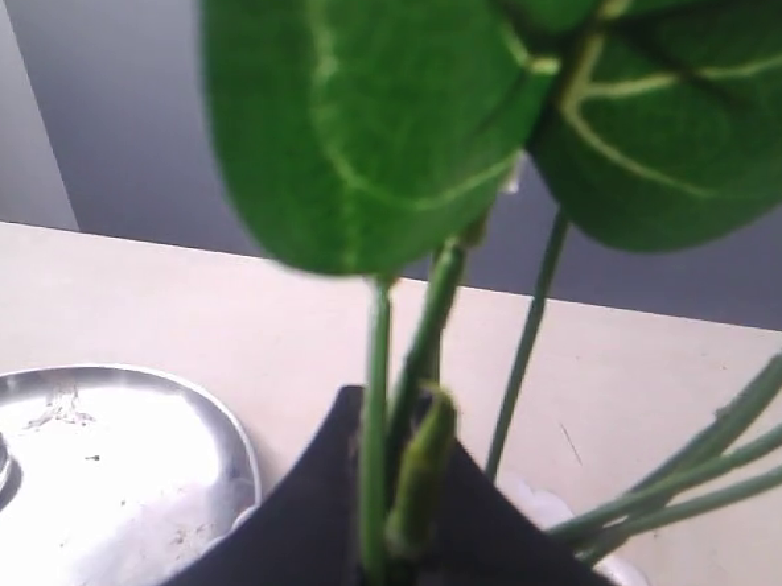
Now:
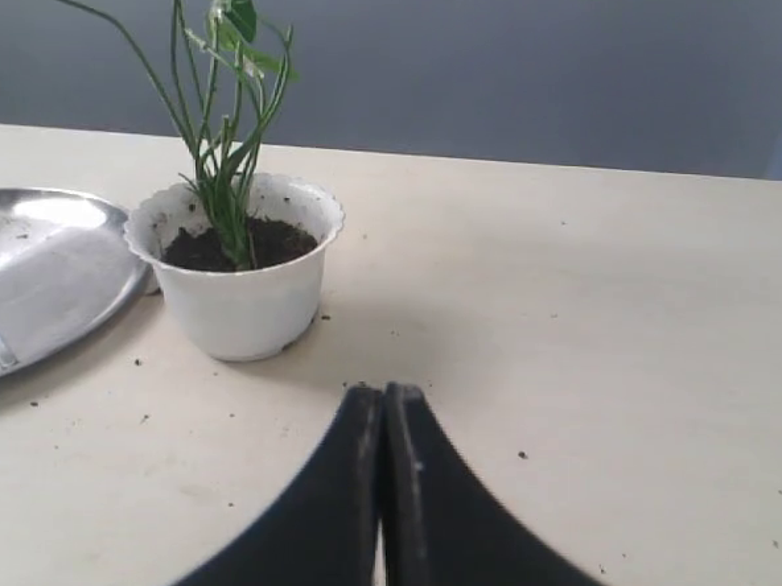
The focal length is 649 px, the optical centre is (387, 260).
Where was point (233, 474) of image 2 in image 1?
out of view
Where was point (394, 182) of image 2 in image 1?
[678, 381]
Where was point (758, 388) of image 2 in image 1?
out of view
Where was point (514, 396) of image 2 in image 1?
out of view
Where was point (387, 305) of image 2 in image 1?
out of view
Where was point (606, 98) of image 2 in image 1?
out of view
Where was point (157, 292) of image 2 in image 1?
out of view
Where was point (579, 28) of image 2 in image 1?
out of view
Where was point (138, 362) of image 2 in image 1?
out of view
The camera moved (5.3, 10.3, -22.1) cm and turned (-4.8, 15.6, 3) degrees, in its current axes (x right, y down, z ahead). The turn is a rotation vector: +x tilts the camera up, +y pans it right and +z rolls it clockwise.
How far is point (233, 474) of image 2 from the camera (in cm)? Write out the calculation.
Same point in image 1: out of view, so can't triangulate
Depth ≈ 32.5 cm
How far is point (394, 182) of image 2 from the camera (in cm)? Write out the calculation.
Same point in image 1: (678, 381)
Lens distortion: small
With the camera's turn undone = (678, 381) rotated by (4.8, -15.6, -3) degrees = (487, 308)
Shift in y = 308 − 182 = 126 px
Pixels from centre = 308 − 260 = 48 px
Depth = (focal length × move down − pixels from centre × move ahead) ÷ shift = (649 × 10.3 − 48 × (-22.1)) ÷ 126 = (6684.7 − (-1060.8)) ÷ 126 = 7745.5 ÷ 126 = 61.5 cm
